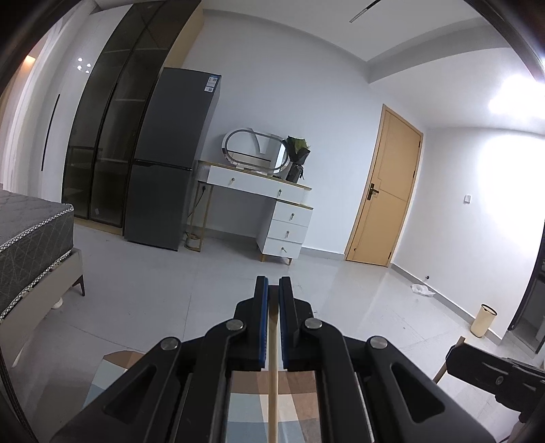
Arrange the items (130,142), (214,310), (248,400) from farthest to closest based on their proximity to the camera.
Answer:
1. (130,142)
2. (214,310)
3. (248,400)

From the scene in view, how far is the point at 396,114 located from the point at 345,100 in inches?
34.73

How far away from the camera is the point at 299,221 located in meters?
1.81

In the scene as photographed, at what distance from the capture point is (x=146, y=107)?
1220mm

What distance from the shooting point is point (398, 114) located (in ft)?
7.16

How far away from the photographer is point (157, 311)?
871 millimetres

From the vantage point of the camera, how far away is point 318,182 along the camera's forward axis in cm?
223.7

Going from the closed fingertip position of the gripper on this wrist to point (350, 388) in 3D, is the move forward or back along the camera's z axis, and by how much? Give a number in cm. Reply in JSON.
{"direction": "back", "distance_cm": 8.6}

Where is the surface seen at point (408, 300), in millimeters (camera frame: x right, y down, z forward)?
(1442, 716, 1794)

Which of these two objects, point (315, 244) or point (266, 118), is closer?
point (266, 118)

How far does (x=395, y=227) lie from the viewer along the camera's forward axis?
2.73m

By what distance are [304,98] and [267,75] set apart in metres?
0.46

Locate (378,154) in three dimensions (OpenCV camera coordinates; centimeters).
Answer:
(136.0, -99.1, 230.3)

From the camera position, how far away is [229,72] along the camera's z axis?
5.434 ft

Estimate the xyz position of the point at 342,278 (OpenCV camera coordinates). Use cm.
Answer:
(70.4, 46.5, 199.4)

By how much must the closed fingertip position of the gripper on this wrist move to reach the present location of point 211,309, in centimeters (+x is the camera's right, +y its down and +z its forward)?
(-32.4, 37.7, 90.9)

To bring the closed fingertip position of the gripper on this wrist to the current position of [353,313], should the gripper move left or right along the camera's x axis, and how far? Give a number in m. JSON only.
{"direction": "right", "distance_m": 0.595}

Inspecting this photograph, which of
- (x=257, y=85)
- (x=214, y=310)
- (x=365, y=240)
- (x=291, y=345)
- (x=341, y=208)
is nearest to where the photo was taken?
(x=291, y=345)

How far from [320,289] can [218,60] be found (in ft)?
8.00

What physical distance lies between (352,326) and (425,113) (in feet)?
9.68

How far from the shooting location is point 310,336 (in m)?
0.07

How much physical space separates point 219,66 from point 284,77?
69.1cm

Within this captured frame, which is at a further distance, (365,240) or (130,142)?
(365,240)

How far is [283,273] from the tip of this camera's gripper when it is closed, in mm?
1665

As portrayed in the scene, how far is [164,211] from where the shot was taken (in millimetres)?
1450

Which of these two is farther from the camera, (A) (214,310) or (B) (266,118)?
(B) (266,118)

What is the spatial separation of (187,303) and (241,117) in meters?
1.74
